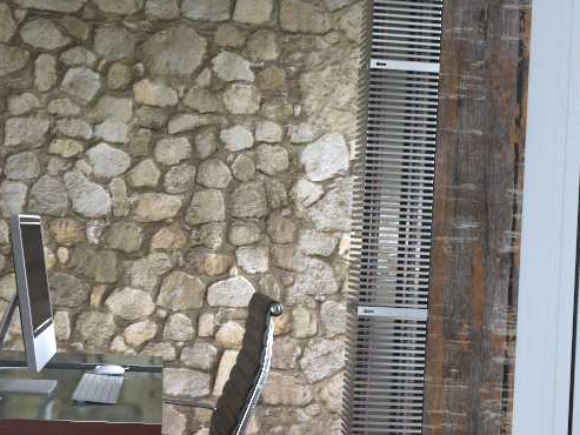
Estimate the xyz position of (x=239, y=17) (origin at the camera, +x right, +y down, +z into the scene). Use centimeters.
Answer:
(-23, -90, 464)

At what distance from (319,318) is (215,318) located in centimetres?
46

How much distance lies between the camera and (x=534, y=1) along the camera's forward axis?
5.66 ft

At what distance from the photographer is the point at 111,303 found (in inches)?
179

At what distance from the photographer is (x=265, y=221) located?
4644mm

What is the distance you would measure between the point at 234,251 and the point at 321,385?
0.72 m

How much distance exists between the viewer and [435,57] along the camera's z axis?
1685 millimetres

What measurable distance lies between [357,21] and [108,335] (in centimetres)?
179

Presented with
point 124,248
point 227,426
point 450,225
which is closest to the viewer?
point 450,225

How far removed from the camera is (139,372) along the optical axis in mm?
3349

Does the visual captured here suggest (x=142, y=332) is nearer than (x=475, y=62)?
No

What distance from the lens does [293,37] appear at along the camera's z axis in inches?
184

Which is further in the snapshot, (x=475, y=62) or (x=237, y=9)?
(x=237, y=9)

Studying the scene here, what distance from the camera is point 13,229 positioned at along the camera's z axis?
2697 millimetres

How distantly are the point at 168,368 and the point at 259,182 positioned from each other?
914 millimetres

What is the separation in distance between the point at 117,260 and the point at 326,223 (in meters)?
0.94

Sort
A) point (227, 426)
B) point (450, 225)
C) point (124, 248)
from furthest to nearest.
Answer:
point (124, 248) → point (227, 426) → point (450, 225)

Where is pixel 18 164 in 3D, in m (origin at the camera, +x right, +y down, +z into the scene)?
(-1.18, -0.23, 4.51)

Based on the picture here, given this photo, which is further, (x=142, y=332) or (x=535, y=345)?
(x=142, y=332)

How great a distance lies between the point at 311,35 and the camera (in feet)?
15.3

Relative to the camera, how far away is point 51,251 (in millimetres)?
4527

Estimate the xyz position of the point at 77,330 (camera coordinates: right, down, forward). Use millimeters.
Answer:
(-930, 496, 4539)

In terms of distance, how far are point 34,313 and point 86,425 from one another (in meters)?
0.44
